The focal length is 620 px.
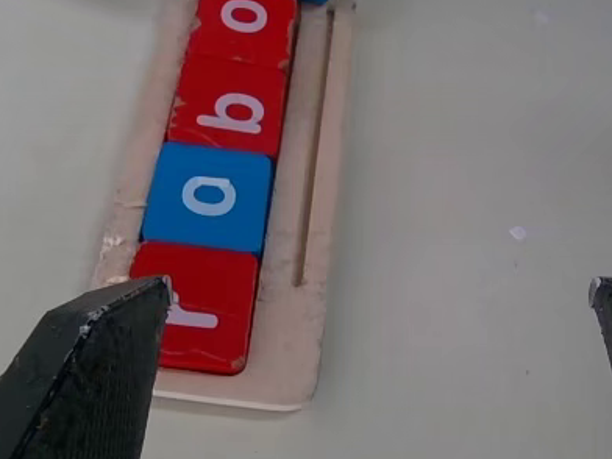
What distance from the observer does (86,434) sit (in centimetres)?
6.9

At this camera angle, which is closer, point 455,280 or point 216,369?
point 216,369

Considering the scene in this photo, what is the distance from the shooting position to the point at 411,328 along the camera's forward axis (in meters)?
0.159

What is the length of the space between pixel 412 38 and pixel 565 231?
81mm

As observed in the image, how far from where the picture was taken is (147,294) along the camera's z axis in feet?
0.300

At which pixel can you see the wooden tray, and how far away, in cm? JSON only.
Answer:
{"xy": [330, 189], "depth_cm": 17.0}

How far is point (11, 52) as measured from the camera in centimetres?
18.6

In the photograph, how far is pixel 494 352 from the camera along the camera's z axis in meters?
0.159

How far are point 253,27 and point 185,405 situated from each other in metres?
0.113

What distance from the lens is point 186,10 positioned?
7.78 inches

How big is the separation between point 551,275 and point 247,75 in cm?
10.4

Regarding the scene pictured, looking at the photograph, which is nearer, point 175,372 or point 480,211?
point 175,372

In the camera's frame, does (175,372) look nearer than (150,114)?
Yes

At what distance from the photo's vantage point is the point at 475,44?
0.681 ft

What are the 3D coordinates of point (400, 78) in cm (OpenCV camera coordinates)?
(3.0, -4.8, 19.8)

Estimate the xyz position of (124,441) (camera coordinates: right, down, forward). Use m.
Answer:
(-0.024, 0.028, 0.080)

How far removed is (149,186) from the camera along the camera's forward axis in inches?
6.44
